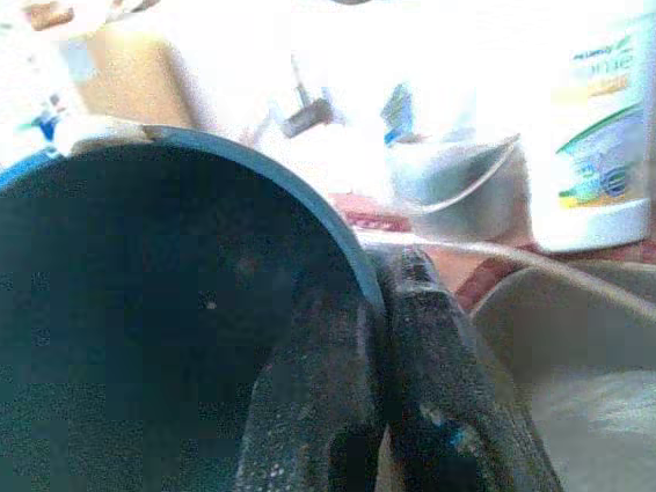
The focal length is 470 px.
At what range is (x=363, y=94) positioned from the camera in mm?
525

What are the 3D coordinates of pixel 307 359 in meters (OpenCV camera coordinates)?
(-0.003, 0.015, 0.061)

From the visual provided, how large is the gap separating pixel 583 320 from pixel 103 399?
0.345 m

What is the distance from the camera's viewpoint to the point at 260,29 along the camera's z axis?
583 millimetres

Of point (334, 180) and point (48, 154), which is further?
point (334, 180)

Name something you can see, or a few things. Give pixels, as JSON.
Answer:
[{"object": "blue cup", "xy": [131, 324]}]

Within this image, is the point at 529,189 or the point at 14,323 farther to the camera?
the point at 529,189

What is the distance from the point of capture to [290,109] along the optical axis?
0.618 meters

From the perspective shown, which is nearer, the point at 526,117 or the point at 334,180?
the point at 526,117

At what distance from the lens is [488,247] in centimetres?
39.3

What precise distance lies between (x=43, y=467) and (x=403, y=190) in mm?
353

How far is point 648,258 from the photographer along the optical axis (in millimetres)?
338

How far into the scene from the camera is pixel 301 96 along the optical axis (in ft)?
1.866

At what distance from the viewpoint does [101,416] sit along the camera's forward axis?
11.1cm

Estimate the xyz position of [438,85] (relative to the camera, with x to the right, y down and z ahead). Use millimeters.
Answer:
(108, -158, 459)

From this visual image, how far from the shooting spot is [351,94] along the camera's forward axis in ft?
1.761

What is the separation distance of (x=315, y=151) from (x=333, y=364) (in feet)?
1.913

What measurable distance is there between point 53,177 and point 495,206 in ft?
1.176
